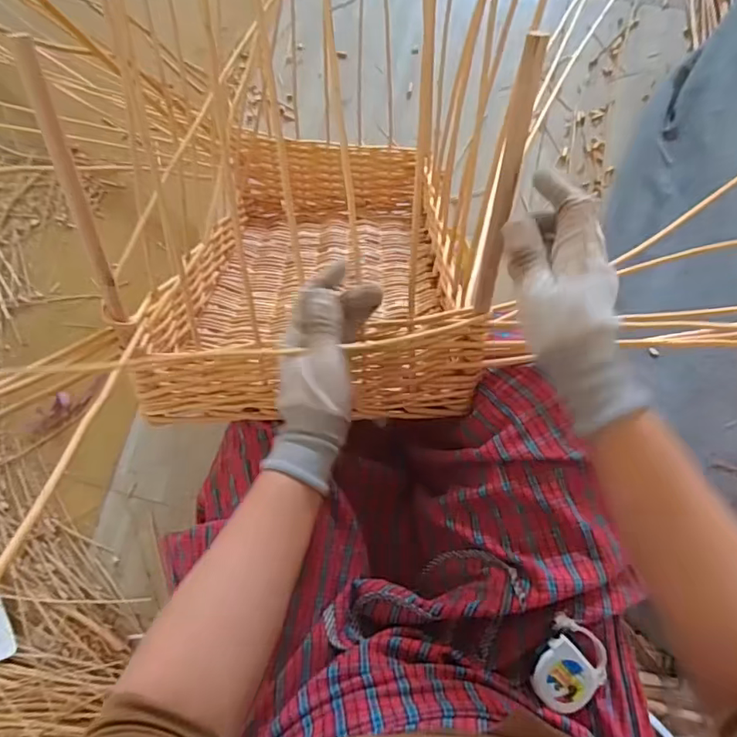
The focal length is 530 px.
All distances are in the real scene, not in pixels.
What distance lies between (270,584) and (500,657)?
0.699ft

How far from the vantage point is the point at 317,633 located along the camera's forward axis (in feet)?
1.560

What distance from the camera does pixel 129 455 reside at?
0.926 m

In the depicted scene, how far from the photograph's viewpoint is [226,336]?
678 millimetres

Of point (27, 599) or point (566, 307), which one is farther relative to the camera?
point (27, 599)

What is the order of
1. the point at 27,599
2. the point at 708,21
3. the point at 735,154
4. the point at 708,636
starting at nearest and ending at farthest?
the point at 708,636, the point at 27,599, the point at 735,154, the point at 708,21

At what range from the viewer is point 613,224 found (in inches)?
36.12

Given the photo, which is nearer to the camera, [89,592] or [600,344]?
[600,344]

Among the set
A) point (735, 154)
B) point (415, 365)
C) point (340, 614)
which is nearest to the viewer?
point (340, 614)

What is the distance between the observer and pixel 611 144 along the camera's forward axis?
3.286ft

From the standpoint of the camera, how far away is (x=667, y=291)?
0.869m

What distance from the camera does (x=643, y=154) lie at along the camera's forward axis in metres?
0.957

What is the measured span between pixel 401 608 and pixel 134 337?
35.1 centimetres

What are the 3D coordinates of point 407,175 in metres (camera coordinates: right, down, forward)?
(0.068, -0.337, 0.931)

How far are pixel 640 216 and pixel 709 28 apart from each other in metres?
0.441

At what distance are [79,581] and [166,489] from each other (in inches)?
7.52

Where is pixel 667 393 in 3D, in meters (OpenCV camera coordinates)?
(0.488, 0.041, 0.868)

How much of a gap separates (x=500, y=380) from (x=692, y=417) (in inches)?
20.25

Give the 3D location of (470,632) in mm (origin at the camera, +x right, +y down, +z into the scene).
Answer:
(92, 236, 477)

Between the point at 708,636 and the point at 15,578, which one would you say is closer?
the point at 708,636

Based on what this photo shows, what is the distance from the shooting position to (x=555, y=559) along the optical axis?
0.463 metres

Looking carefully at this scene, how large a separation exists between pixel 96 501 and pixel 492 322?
76.3cm

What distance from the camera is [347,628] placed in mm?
491
